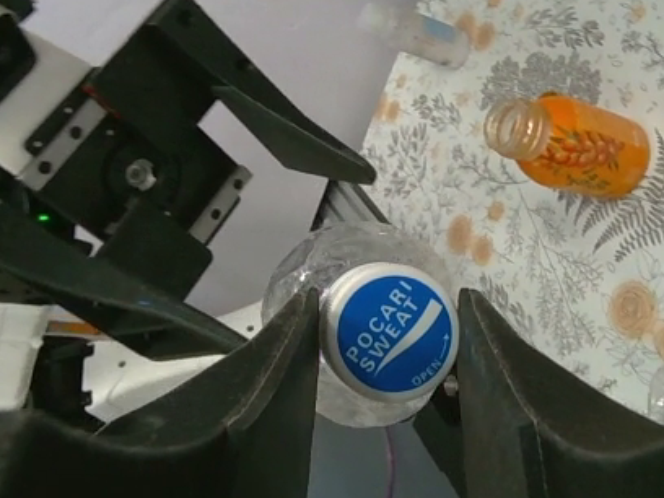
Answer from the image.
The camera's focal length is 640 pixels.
What's the camera's distance to point column 197, row 456, in cm? Leave out the unit. Answer: 5.8
am i right that point column 550, row 100 is further from camera than point column 249, row 241 Answer: No.
Point column 145, row 373 and point column 513, row 270: distance, in cm? Leave out the unit. Answer: 33.1
Distance of point column 145, row 373 from the lens, in cm? Leave out the unit. Answer: 57.6
